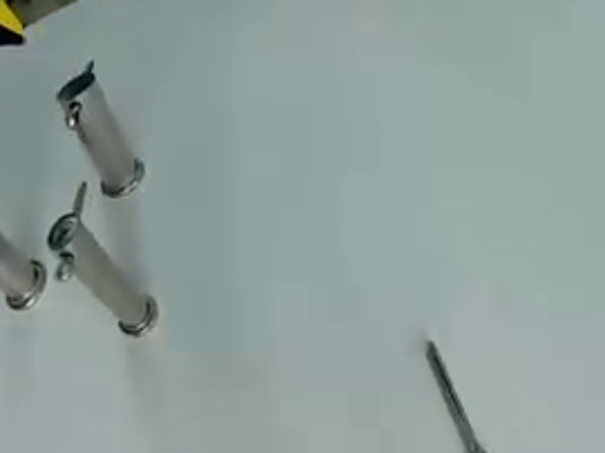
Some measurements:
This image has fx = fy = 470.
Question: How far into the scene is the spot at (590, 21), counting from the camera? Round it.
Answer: Somewhere near 31 centimeters.

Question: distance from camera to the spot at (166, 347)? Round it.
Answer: It's roughly 18 centimeters from the lens.

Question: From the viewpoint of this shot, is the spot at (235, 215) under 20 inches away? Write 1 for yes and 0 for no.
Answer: 1

